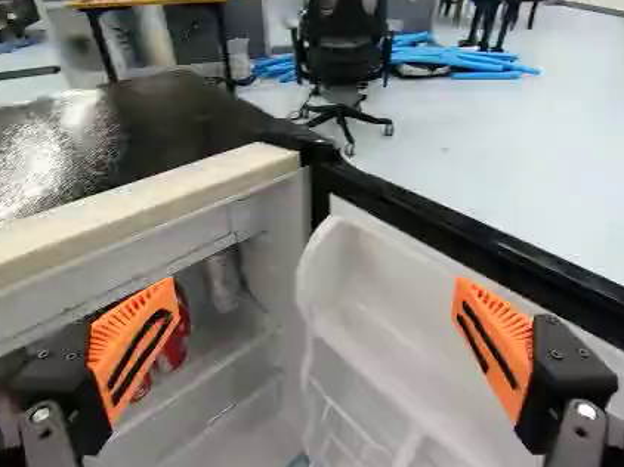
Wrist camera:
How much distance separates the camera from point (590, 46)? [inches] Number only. 152.5
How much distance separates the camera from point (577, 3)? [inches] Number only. 231.8
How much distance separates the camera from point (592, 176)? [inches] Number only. 71.5
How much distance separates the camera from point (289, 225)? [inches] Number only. 17.8
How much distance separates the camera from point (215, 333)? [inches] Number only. 26.0
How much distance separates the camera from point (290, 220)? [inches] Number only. 17.5
